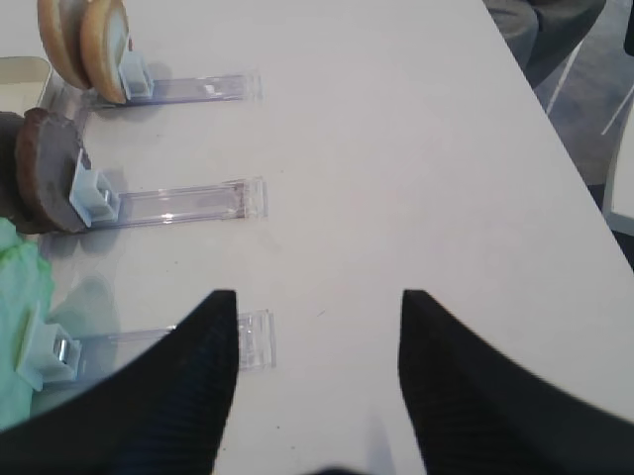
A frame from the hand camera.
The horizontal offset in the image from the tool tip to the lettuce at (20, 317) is 0.172 metres left.
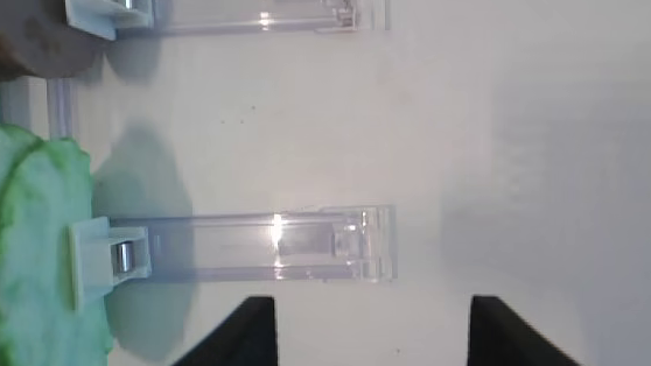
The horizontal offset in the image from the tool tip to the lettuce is 0.134 metres left.
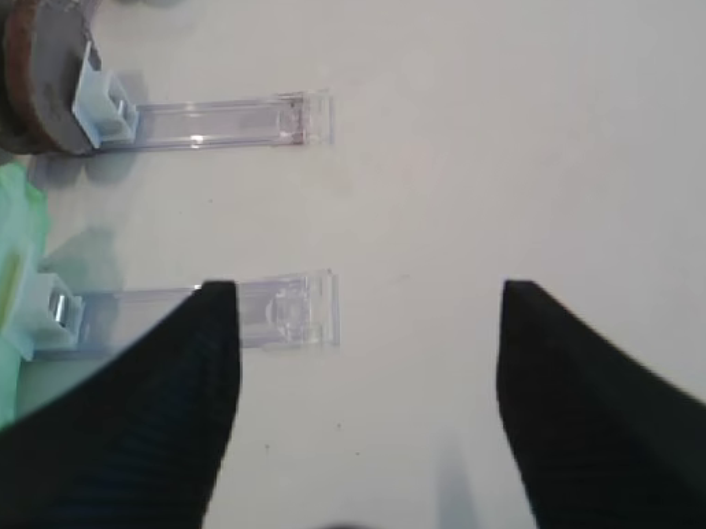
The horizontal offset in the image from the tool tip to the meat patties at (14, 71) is 0.168 metres left.
